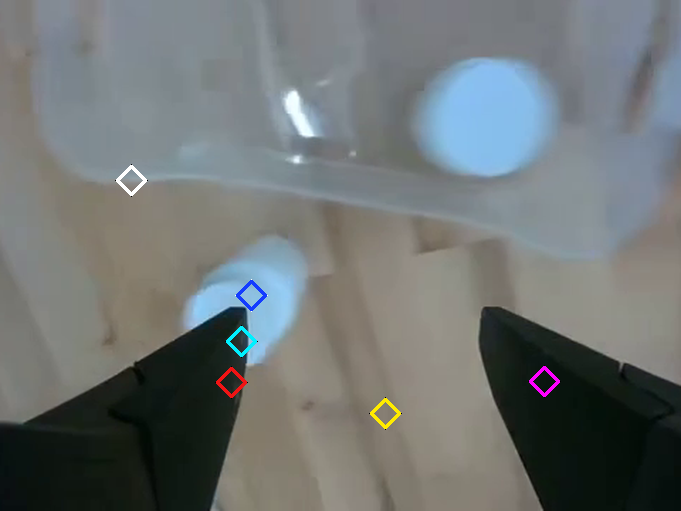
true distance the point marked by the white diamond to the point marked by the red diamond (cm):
18.5
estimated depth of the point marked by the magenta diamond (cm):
8.2
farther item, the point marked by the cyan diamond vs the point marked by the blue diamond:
point marked by the blue diamond
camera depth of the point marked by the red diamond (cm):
9.0
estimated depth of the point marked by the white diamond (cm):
23.9
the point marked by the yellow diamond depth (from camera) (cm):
27.7
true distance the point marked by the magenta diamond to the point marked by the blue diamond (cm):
12.3
